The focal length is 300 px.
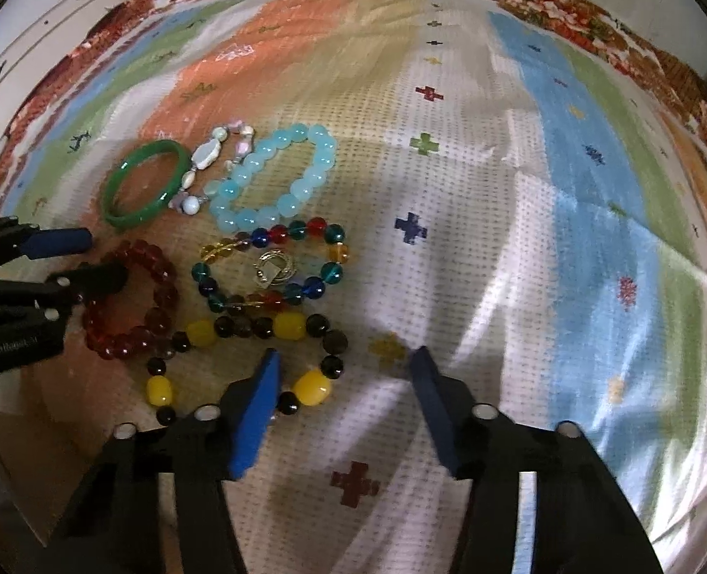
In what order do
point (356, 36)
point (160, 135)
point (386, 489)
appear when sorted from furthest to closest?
point (356, 36), point (160, 135), point (386, 489)

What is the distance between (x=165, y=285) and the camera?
12.5 cm

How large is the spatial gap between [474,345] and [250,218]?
119 mm

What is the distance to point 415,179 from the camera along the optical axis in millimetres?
144

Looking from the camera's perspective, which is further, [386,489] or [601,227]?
[601,227]

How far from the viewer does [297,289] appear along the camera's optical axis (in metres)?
0.125

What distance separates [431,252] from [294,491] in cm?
11.9

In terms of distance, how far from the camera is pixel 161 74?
0.210 meters

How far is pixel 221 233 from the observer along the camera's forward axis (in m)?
0.139

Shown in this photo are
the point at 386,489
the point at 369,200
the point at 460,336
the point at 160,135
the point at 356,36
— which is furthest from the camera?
the point at 356,36

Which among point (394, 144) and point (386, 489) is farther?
point (394, 144)

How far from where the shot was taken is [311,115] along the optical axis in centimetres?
16.4

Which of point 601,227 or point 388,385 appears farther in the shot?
point 601,227

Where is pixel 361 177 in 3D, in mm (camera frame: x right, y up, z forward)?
(4, 56, 146)

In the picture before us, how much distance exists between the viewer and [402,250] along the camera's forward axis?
13.2 centimetres

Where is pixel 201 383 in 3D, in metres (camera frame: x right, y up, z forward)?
(-0.066, -0.043, 0.114)

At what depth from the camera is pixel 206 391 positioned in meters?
0.113

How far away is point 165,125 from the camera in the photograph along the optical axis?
0.575 feet

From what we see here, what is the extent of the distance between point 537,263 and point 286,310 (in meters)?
0.122

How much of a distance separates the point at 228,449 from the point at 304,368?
0.056 meters

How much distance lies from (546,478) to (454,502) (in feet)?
0.179

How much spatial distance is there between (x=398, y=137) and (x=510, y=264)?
93mm

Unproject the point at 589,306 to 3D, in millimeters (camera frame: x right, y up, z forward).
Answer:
(125, -11, 122)
